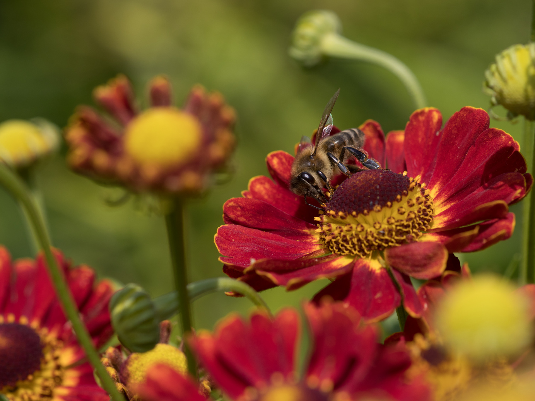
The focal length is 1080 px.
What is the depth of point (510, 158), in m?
0.15
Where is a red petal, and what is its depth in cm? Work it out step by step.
Pixel: (258, 246)
Endpoints: (214, 242), (319, 251)
Size in pixels = sqrt((319 - 214)**2 + (251 - 242)**2) = 105 px
Real size ~ 1.5 cm
Distance = focal length * real size / size in pixels = 1080 * 1.5 / 105 = 15.4 cm
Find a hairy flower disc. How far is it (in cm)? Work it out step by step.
Pixel: (374, 214)
Endpoints: (317, 230), (429, 197)
Size in pixels = sqrt((429 - 317)**2 + (230 - 197)**2) = 117 px
Real size ~ 1.8 cm
Distance = focal length * real size / size in pixels = 1080 * 1.8 / 117 = 16.6 cm
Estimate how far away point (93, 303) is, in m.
0.17
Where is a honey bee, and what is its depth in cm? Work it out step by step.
Pixel: (327, 158)
Endpoints: (299, 194), (348, 129)
Size in pixels = sqrt((348 - 299)**2 + (194 - 129)**2) = 81 px
Real size ~ 1.4 cm
Distance = focal length * real size / size in pixels = 1080 * 1.4 / 81 = 18.7 cm
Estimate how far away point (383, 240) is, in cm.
15.7
